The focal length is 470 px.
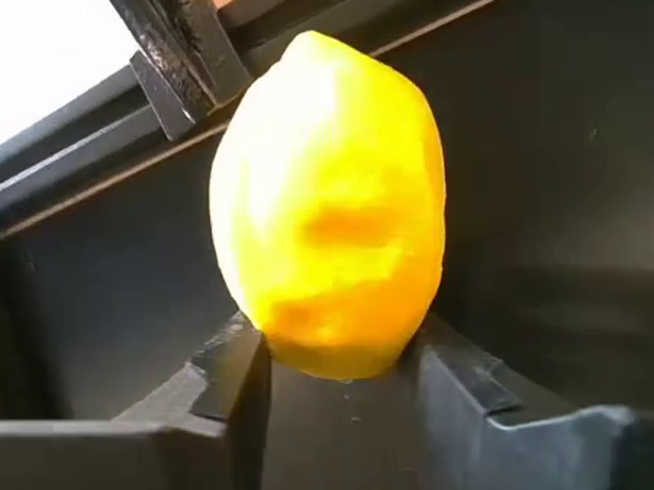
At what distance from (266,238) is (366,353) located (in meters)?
0.029

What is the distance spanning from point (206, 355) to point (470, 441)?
4.2 cm

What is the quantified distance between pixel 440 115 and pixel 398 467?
9.5 cm

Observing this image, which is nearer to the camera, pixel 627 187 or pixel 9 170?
pixel 627 187

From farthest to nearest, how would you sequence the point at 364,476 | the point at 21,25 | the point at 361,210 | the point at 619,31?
the point at 21,25 > the point at 364,476 > the point at 619,31 > the point at 361,210

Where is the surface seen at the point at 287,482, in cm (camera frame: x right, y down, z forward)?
(-1.2, 7.2, 14.1)

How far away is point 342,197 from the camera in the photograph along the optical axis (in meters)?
0.081

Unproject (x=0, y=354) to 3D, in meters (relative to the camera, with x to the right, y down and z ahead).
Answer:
(-0.117, 0.039, 0.157)

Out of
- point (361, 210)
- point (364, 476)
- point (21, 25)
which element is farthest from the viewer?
point (21, 25)

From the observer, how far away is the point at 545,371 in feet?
0.391

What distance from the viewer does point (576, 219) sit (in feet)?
0.377

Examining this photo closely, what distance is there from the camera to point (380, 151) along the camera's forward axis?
3.22 inches

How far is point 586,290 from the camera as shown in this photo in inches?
4.55

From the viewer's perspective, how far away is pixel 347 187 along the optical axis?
0.081 m

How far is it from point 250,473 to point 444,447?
31mm

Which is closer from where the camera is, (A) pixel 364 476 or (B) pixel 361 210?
(B) pixel 361 210

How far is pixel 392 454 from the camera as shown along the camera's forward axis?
131 millimetres

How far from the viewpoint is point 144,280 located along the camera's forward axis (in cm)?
15.0

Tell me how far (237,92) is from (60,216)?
8.7cm

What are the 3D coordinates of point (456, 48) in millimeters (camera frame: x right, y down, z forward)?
(32, -48, 119)

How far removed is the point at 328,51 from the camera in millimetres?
88

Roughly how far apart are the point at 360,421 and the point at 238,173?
0.082m

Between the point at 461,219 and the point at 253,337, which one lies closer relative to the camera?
the point at 253,337
